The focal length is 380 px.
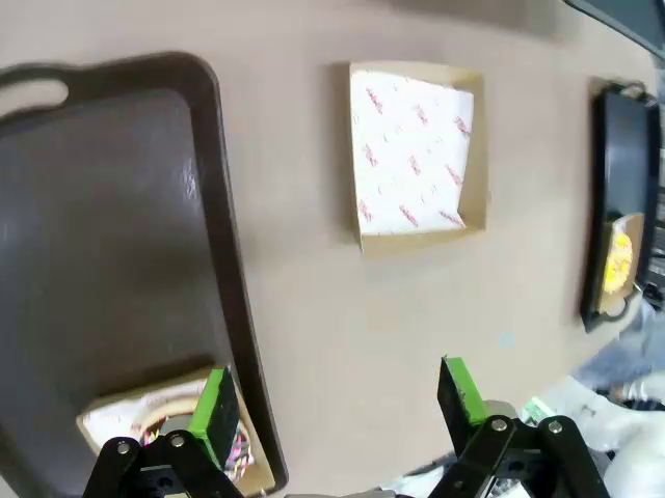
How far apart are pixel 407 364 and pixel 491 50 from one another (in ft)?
1.09

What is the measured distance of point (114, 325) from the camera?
243 mm

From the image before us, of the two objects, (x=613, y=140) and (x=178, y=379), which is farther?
(x=613, y=140)

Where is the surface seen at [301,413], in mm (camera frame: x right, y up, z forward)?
(-29, -151, 335)

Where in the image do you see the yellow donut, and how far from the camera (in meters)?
[619, 251], 0.452 meters

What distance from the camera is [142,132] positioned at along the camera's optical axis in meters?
0.22

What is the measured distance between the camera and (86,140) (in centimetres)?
20.5

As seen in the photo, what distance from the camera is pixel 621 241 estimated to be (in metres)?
0.45

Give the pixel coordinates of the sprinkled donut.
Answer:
(156, 425)

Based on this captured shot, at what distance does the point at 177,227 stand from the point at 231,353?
0.11 m

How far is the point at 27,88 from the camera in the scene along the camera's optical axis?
0.568 feet

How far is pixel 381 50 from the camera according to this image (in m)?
0.27

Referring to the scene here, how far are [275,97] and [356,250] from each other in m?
0.14

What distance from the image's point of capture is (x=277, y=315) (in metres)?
0.30

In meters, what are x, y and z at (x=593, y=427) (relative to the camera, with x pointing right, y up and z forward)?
(0.584, -0.388, 0.629)

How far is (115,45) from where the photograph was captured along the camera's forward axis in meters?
0.20

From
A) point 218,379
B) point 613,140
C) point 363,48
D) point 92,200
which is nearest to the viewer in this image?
point 218,379

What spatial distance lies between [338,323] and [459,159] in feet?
0.61

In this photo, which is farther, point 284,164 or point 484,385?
point 484,385
